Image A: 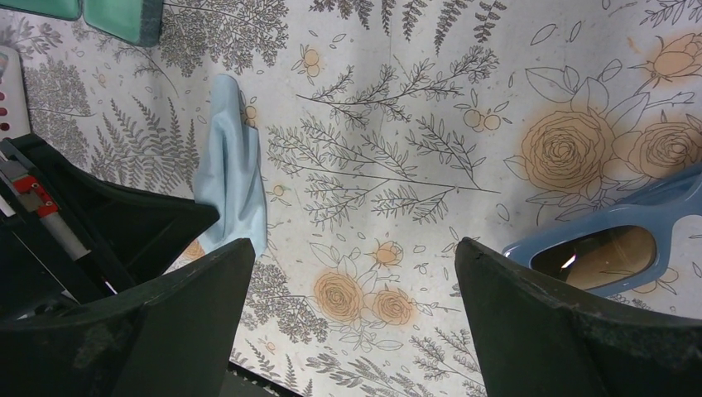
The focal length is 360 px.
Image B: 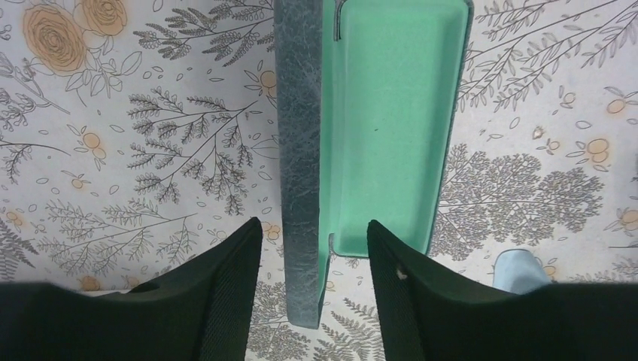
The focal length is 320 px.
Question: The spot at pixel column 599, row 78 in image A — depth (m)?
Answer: About 0.165 m

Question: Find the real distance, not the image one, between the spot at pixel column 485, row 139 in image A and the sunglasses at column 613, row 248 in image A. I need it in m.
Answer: About 0.080 m

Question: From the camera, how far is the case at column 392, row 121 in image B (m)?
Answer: About 0.199 m

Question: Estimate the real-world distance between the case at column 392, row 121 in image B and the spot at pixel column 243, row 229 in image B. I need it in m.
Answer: About 0.117 m

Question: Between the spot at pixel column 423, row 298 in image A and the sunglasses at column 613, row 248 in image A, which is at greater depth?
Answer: The spot at pixel column 423, row 298 in image A

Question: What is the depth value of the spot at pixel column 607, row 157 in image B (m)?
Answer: About 0.195 m

